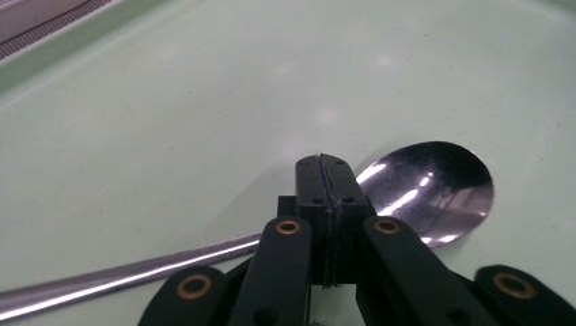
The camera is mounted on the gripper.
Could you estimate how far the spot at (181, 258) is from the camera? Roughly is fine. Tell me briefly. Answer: Maybe 11 cm.
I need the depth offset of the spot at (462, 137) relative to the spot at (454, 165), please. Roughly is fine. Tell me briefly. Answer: 3 cm farther.
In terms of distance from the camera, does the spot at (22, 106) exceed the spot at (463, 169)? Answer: Yes
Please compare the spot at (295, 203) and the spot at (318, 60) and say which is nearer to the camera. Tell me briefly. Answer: The spot at (295, 203) is closer.
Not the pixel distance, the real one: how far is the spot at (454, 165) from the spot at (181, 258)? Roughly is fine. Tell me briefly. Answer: It's about 10 cm.
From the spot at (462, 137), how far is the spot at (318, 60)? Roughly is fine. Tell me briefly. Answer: Somewhere around 8 cm.
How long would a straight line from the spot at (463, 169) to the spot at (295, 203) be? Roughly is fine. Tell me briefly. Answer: Just about 6 cm.
